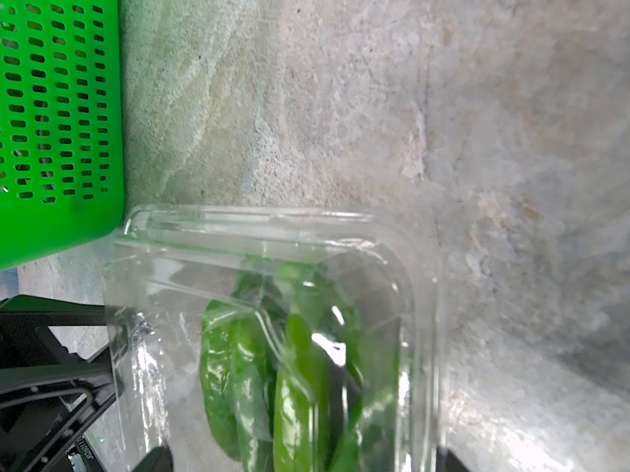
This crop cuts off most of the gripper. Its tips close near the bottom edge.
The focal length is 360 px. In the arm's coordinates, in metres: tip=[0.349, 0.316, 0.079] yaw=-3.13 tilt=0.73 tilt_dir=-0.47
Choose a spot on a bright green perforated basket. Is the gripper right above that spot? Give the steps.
Bright green perforated basket: at (8, 77)
Spot straight below the gripper: (410, 375)
Gap right in the picture ≈ -0.195 m
Gap up in the picture ≈ 0.122 m
Picture right, in the arm's axes = (cos(yaw), sin(yaw)) = (cos(-3.13), sin(-3.13)) = (-1.000, -0.012)
Picture up, in the arm's axes = (-sin(yaw), cos(yaw)) = (0.012, -1.000)
Move = gap right × picture right + gap up × picture up = -0.195 × (-1.000, -0.012) + 0.122 × (0.012, -1.000) = (0.196, -0.120) m
Goal = tip + move = (0.349, 0.316) + (0.196, -0.120) = (0.545, 0.196) m
Length of the move = √(0.196² + (-0.120)²) = 0.230 m
Lined up (within 0.02 m)? 0.230 ≥ 0.02, so no
